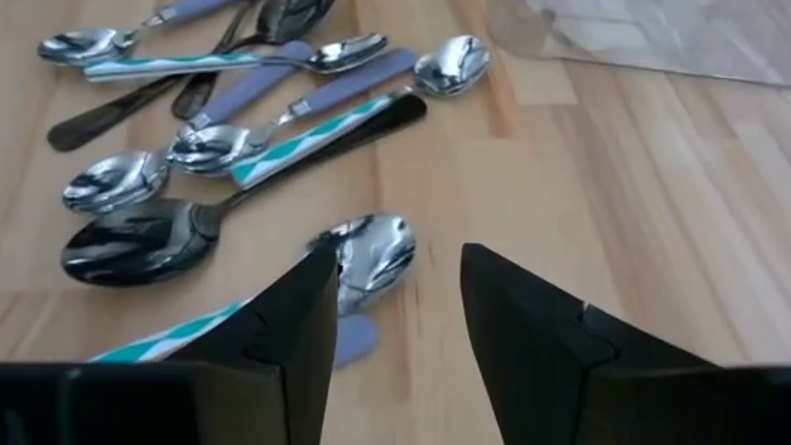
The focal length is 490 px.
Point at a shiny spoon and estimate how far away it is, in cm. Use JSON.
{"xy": [208, 147], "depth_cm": 25.6}
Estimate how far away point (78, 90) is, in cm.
28.6
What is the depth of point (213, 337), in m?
0.062
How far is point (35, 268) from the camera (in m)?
0.226
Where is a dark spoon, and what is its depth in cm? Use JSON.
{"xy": [149, 241], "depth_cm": 21.7}
